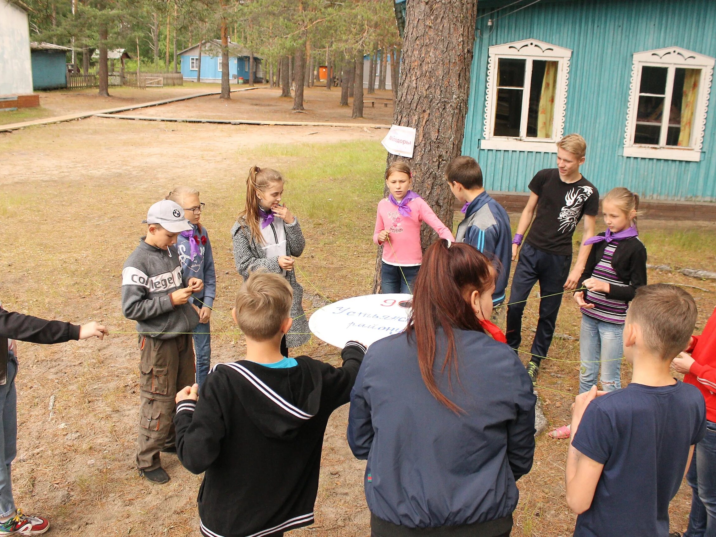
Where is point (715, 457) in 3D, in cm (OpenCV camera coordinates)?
(154, 82, 269)

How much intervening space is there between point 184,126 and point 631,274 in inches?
861

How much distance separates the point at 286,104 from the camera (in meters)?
36.7

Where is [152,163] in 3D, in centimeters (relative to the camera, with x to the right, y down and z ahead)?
(-487, -248, 1456)

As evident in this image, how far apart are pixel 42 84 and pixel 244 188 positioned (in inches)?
1219

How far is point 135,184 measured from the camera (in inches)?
476

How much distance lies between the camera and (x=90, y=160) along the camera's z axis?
1460cm

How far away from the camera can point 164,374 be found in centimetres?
343

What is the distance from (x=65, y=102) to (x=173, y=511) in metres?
31.6

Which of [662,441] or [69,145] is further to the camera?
[69,145]

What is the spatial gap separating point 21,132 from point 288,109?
15.9 meters

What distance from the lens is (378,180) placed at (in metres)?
13.5

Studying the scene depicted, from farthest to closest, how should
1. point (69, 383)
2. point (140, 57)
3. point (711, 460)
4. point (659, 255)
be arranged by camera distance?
1. point (140, 57)
2. point (659, 255)
3. point (69, 383)
4. point (711, 460)

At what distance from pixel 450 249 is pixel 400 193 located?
2647mm

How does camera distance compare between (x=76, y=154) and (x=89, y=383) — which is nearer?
(x=89, y=383)

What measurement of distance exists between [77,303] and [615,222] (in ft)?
16.4

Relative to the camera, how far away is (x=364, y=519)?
3288mm

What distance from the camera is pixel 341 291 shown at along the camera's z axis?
21.6 ft

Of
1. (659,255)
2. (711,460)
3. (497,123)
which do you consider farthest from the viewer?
(497,123)

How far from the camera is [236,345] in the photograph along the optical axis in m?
5.40

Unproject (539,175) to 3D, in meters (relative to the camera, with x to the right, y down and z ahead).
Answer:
(1.38, -0.71, 4.71)

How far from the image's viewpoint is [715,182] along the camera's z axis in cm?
1019

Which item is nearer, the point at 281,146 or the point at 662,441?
the point at 662,441
